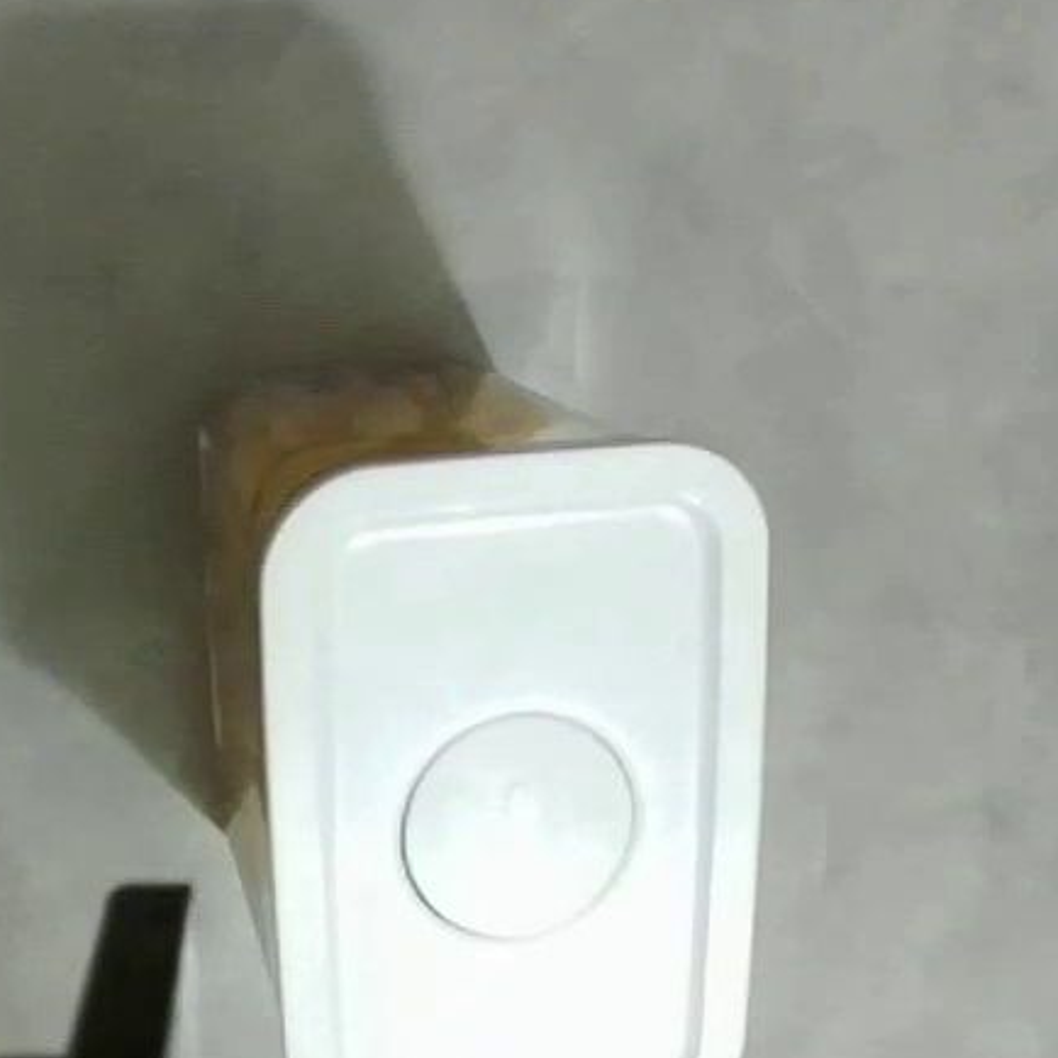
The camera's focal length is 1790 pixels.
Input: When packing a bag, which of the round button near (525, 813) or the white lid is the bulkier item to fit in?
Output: The white lid.
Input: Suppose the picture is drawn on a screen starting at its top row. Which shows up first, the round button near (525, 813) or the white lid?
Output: The white lid.
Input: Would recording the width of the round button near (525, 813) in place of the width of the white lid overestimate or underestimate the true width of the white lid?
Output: Underestimate.
